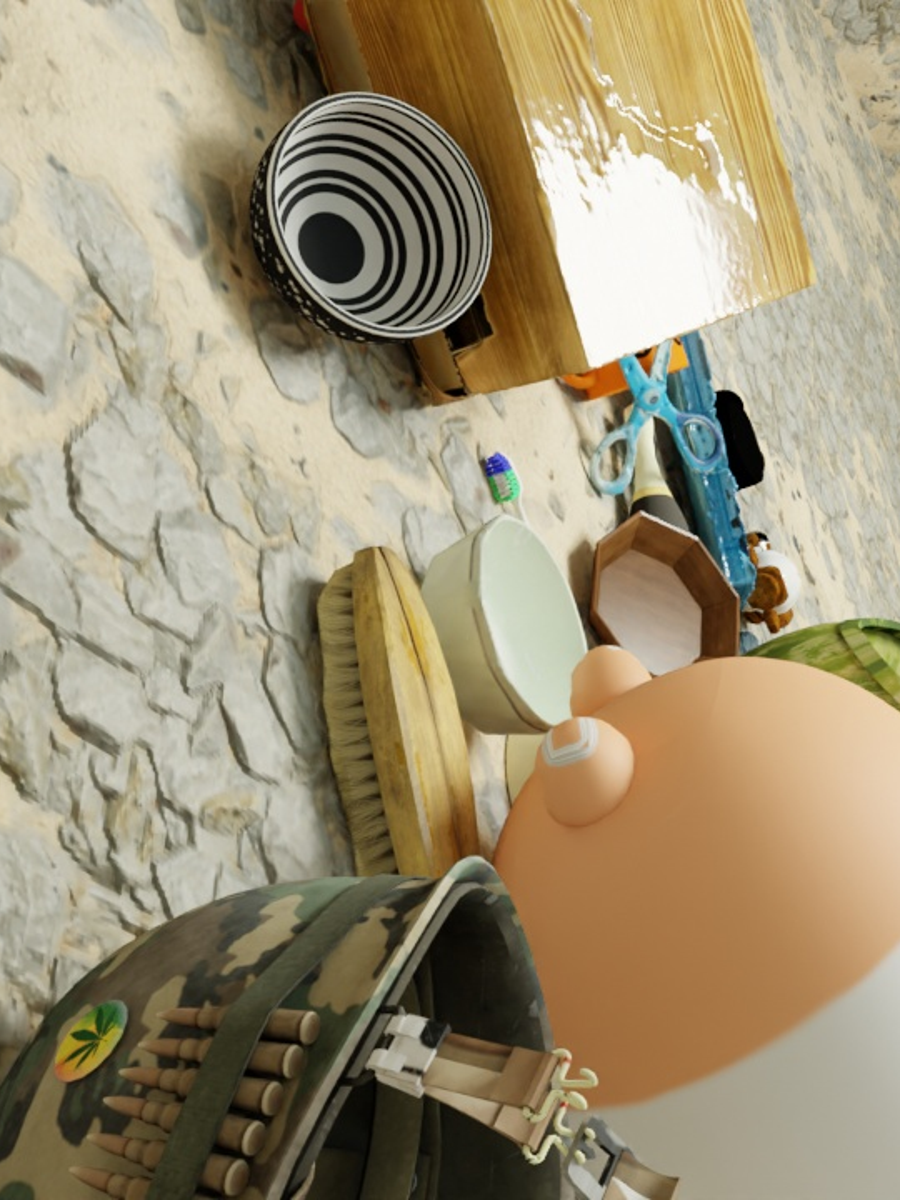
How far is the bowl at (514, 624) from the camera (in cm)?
79.6
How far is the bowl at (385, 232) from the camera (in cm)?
76.6
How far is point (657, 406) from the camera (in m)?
1.085
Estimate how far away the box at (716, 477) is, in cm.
122.5
